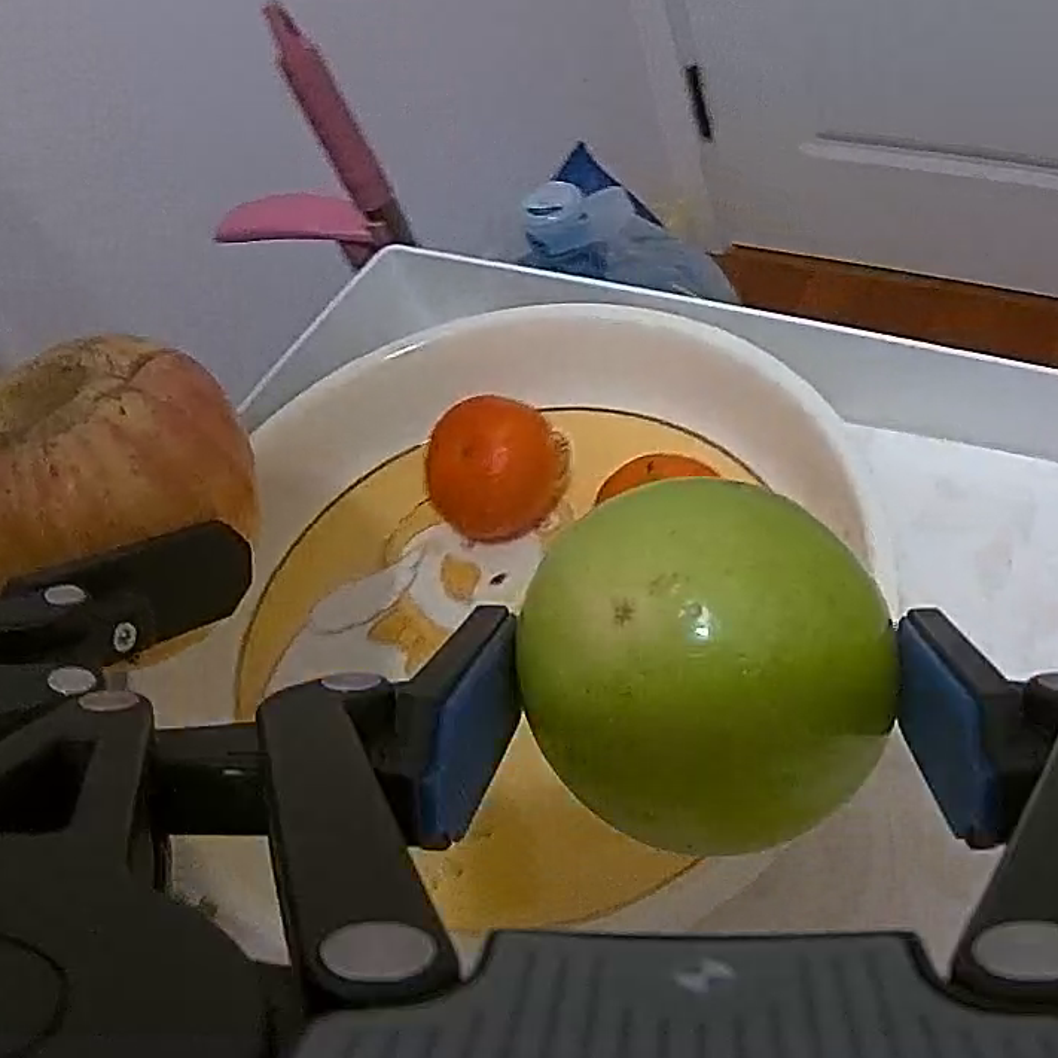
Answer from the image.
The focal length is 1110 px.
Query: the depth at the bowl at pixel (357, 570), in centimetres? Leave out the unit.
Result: 31.3
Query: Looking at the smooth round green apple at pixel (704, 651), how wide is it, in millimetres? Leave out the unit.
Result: 43
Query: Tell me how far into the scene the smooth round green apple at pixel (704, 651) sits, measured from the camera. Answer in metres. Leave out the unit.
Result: 0.117
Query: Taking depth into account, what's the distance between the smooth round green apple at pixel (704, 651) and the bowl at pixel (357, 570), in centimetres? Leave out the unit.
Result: 22.3
